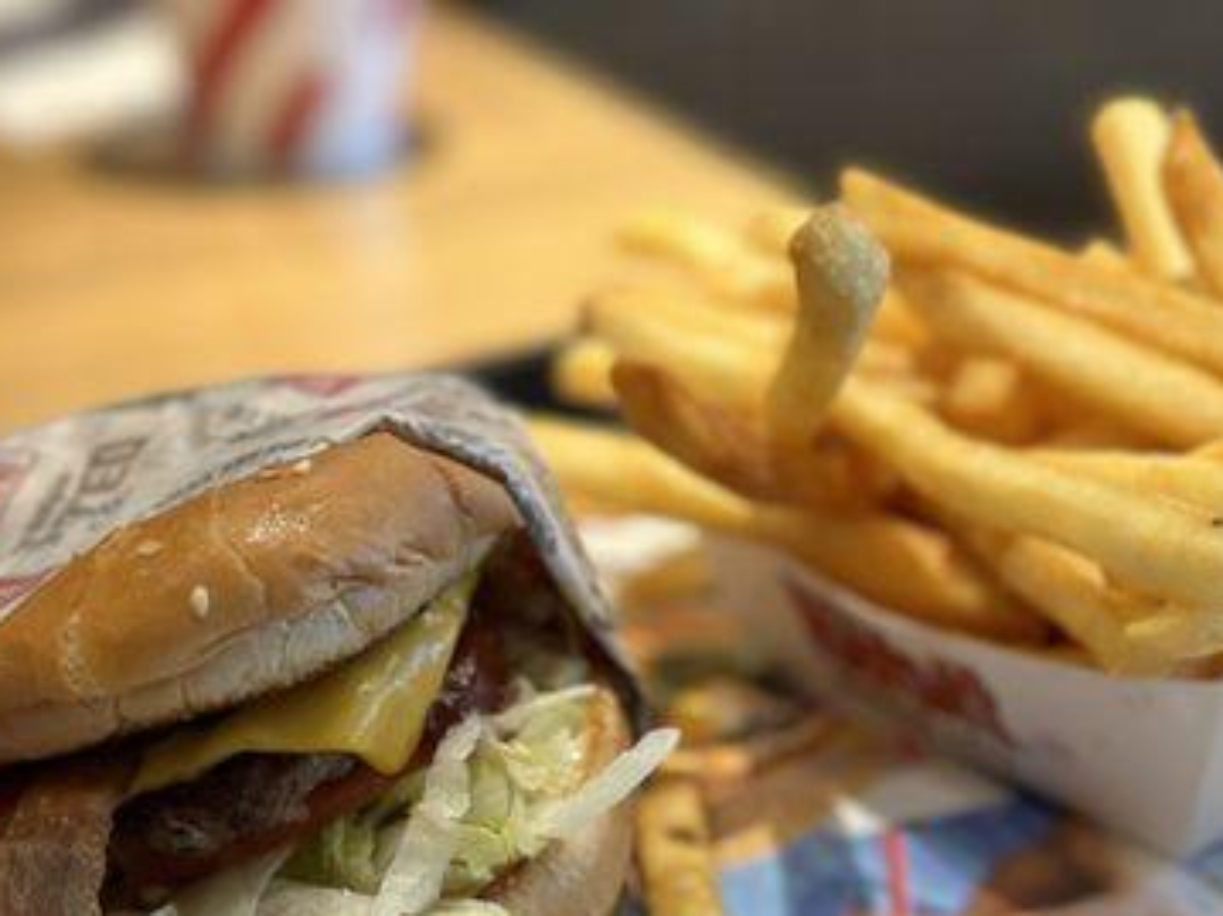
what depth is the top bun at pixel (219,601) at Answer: 47.1 cm
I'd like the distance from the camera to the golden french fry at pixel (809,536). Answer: 56.5 cm
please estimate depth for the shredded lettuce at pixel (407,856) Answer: 48.8 cm
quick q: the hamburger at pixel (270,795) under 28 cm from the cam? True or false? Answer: false
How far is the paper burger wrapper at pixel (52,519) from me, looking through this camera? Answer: 51.4 cm
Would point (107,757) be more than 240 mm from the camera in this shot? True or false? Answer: true
